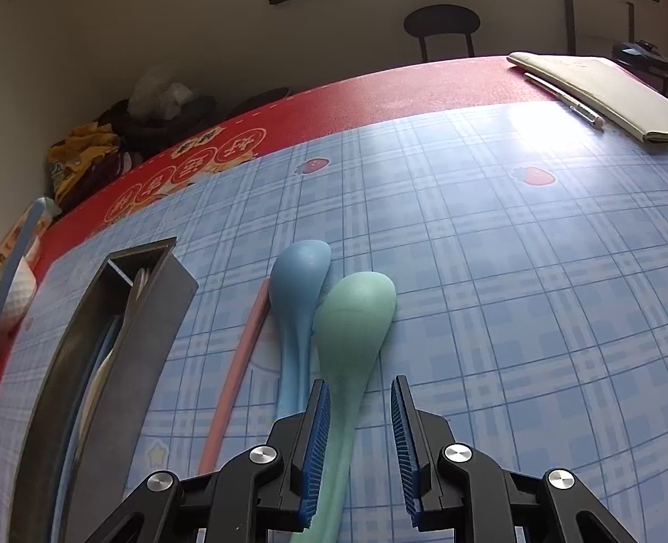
> is the light blue plastic spoon @ column 298, row 307 further away than 20cm from cam
[A] Yes
[B] No
B
> In this image, is the blue checked tablecloth @ column 554, row 301 over 6cm away from the camera?
[A] Yes
[B] No
A
> Please compute the straight-line distance between the spot at column 478, row 102 and the pale green plastic spoon @ column 346, row 378.
[A] 14.1cm
[B] 30.7cm
[C] 67.1cm
[D] 6.4cm
B
> What is the distance between the camera and the long rectangular metal tray @ column 155, row 340?
[A] 178.7cm
[B] 39.4cm
[C] 83.9cm
[D] 18.5cm
D
> So how far is the light blue plastic spoon @ column 298, row 307 from the spot at column 612, row 448?
[A] 8.1cm
[B] 16.0cm
B
> Can you tell how far the pink chopstick @ column 238, row 374 is from the camera?
[A] 11.1cm
[B] 16.8cm
[C] 25.3cm
[D] 38.2cm
B
> Depth estimate for the pale green plastic spoon @ column 346, row 378, please.
[A] 14.0cm
[B] 9.0cm
A
